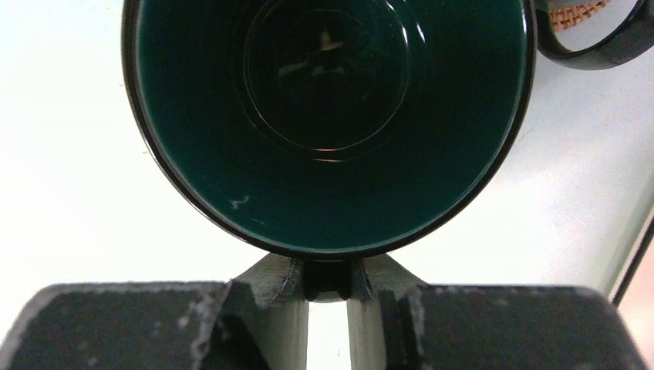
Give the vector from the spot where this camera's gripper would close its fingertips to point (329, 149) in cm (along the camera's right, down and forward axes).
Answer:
(0.0, -3.4, 0.6)

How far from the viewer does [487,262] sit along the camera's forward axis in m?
0.222

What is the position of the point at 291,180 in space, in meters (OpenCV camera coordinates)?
(-0.015, -0.002, 0.129)

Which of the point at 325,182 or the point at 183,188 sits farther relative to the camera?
the point at 325,182

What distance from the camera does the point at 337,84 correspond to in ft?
0.495

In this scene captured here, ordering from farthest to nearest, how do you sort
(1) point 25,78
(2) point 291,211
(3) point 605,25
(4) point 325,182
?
(3) point 605,25, (1) point 25,78, (4) point 325,182, (2) point 291,211

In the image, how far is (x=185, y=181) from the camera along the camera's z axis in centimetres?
8.8

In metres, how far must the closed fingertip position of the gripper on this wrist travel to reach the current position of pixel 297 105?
0.056

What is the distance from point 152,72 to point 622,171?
0.910 ft

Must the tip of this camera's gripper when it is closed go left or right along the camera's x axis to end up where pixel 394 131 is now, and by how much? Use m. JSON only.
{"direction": "right", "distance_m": 0.030}

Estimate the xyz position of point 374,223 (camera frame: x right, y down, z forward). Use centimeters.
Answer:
(1.4, 1.2, 10.5)

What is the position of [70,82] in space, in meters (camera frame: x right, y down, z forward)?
(-0.130, -0.052, 0.165)

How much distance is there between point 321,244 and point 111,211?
147 mm

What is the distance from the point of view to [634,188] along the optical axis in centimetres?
22.4

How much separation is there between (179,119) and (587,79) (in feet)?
0.758

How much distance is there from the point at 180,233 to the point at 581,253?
0.877 ft

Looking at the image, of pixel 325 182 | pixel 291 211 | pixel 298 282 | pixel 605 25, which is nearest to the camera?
pixel 298 282

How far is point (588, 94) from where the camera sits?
0.666 feet

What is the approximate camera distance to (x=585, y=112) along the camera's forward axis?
20.6 cm

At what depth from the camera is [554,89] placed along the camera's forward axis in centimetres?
19.9

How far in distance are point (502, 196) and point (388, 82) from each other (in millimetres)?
118

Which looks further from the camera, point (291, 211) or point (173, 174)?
point (291, 211)

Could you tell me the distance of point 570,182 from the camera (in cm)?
21.6

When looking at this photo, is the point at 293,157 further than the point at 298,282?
Yes

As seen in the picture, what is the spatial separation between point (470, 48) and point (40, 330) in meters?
0.125

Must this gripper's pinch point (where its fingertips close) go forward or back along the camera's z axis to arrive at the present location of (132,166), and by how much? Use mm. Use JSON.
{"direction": "forward", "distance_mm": 29}

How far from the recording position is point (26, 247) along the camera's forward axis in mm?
181
